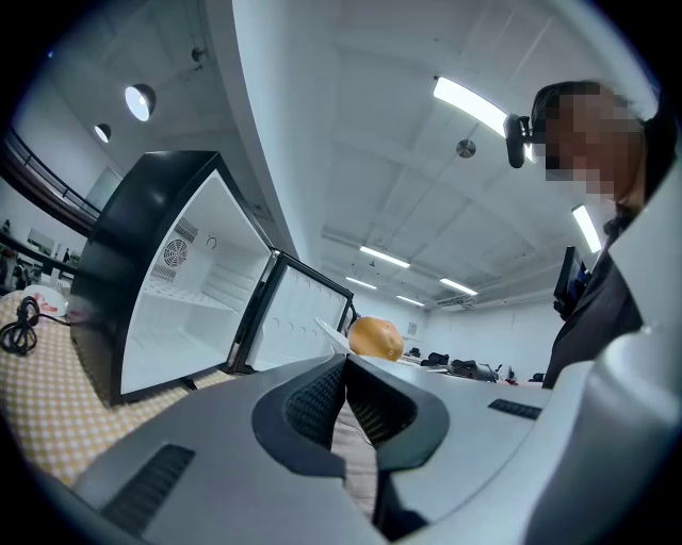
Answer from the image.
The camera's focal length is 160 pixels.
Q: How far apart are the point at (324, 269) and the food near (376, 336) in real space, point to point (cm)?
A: Close to 564.9 cm.
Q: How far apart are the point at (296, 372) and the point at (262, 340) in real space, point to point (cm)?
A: Close to 53.4 cm.
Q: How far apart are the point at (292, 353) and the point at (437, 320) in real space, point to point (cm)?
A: Close to 647.7 cm.
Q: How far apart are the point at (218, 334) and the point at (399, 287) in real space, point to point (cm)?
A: Close to 555.8 cm.
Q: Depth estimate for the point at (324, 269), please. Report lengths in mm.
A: The camera is 5797 mm from the point at (324, 269).
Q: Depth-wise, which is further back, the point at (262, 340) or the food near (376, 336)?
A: The point at (262, 340), by depth.
